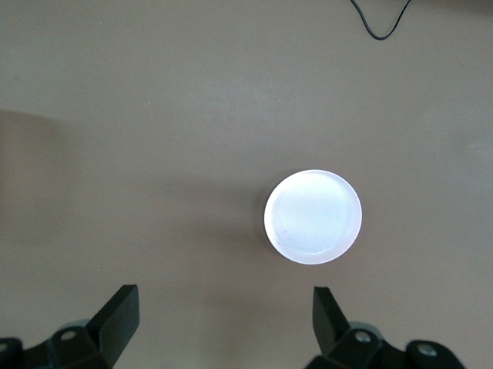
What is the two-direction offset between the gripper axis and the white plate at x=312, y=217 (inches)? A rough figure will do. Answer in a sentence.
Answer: To center the white plate at x=312, y=217 on the tool axis, the gripper moves 5 inches to the right and 2 inches down.
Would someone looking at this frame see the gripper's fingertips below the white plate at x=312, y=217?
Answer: Yes.
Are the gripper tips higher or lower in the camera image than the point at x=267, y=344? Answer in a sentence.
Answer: The gripper tips are higher in the camera image.
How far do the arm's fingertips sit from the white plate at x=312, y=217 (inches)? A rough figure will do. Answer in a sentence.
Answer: The straight-line distance between the gripper tips and the white plate at x=312, y=217 is 17 inches.
